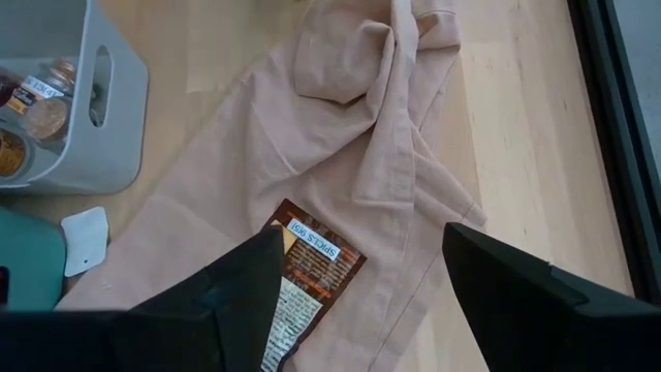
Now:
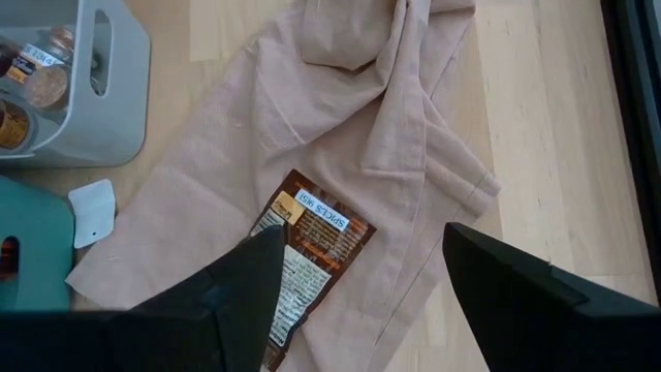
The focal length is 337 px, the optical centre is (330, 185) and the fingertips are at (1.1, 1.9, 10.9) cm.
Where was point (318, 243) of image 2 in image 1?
[310, 271]
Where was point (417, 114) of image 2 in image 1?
[406, 145]
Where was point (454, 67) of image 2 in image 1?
[442, 101]
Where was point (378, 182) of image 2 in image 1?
[368, 212]
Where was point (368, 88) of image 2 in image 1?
[358, 121]
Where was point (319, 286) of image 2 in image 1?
[310, 315]
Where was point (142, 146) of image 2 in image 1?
[137, 175]
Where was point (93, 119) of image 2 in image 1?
[90, 149]
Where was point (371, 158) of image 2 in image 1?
[362, 188]
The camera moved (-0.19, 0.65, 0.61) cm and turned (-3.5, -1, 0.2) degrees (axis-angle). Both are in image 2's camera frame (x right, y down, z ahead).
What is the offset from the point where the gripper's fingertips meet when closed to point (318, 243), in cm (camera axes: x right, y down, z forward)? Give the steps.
In image 1: (310, 271)
Lens distortion: small
Without the rotation = (310, 271) rotated by (3.5, 1, -0.2) degrees = (316, 249)
Shift in y = 249 - 243 = 6 px, too small to triangulate
Depth ~ 23.8 cm
Right of the camera = (x - centre x) * depth / focal length = (318 - 330) * 23.8 / 337 = -0.8 cm
Down from the camera = (y - centre y) * depth / focal length = (243 - 185) * 23.8 / 337 = 4.1 cm
Offset = (right, down, depth) - fingertips = (-0.8, 4.1, 23.8) - (1.1, 1.9, 10.9) = (-1.9, 2.2, 12.9) cm
Between the fingers? no
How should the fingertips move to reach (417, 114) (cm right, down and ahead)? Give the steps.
In image 1: (406, 145)
Lens distortion: small
Without the rotation = (406, 145) rotated by (3.5, 1, -0.2) degrees = (413, 123)
Shift in y = 123 - 114 = 9 px, too small to triangulate
Depth ~ 24.5 cm
Right of the camera = (x - centre x) * depth / focal length = (417 - 330) * 24.5 / 337 = 6.3 cm
Down from the camera = (y - centre y) * depth / focal length = (114 - 185) * 24.5 / 337 = -5.2 cm
Offset = (right, down, depth) - fingertips = (6.3, -5.2, 24.5) - (1.1, 1.9, 10.9) = (5.2, -7.1, 13.6) cm
Between the fingers? no
